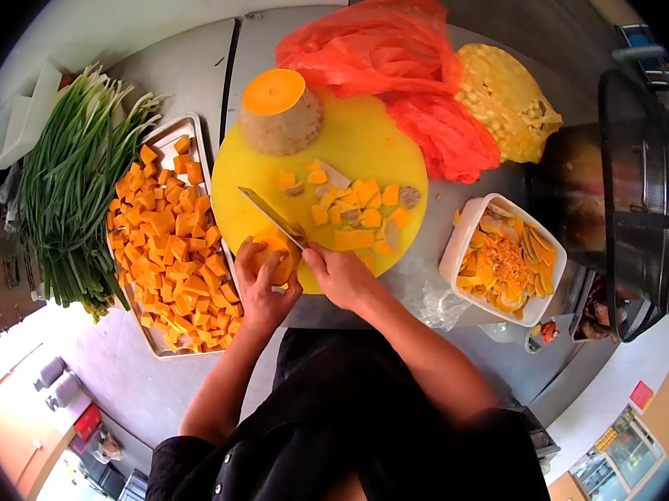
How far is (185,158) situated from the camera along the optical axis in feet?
1.56

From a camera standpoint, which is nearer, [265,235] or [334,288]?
[334,288]

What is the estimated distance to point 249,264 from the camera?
36.5cm

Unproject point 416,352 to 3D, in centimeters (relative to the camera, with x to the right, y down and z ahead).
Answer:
(10.8, 13.3, 30.9)

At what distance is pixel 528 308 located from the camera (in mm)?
508

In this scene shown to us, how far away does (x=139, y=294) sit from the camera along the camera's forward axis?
54.2 cm

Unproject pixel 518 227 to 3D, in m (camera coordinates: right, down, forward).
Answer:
(0.393, -0.056, 0.448)

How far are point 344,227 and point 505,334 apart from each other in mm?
915

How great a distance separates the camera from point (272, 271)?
356mm

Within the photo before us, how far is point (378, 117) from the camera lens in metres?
0.43

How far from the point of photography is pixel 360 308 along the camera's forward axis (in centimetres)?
34.8

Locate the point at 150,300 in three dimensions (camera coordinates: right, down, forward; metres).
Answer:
(-0.455, 0.116, 0.508)

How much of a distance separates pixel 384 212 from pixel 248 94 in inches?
12.47

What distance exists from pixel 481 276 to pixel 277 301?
37.4 cm

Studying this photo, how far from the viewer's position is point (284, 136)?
0.38 metres

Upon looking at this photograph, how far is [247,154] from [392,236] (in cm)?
31.3

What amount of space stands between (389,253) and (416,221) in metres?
0.08

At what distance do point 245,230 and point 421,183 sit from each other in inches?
13.52

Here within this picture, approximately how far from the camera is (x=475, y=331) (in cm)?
136.8

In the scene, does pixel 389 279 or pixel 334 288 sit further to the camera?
pixel 389 279

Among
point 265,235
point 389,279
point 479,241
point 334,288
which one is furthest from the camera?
point 389,279

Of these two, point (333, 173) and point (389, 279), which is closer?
point (333, 173)

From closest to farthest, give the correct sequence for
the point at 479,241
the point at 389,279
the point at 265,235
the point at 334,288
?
the point at 334,288 < the point at 265,235 < the point at 479,241 < the point at 389,279
